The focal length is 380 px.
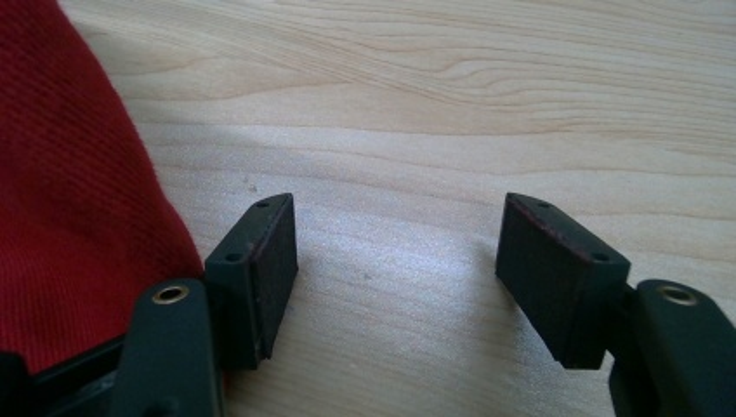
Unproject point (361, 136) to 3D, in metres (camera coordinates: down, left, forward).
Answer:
(-0.025, 0.002, 0.134)

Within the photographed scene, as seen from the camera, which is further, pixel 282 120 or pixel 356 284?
pixel 282 120

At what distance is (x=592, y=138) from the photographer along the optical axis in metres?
0.134

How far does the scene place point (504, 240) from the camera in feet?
0.302

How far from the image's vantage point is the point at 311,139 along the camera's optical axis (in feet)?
0.435

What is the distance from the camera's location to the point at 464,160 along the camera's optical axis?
129mm

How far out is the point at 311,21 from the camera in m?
0.162

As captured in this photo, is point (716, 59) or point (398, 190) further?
point (716, 59)

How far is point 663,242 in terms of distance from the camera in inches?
4.51

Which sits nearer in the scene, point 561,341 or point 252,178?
point 561,341

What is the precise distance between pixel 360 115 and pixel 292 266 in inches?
2.49

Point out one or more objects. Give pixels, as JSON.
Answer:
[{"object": "red fabric", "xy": [70, 200]}]

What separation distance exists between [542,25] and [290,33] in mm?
108

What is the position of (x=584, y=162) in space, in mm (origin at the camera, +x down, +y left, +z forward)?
(-16, -74, 129)

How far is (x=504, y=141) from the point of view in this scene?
133 millimetres

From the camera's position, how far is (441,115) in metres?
0.138

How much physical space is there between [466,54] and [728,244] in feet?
0.357

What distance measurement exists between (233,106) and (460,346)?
0.368ft
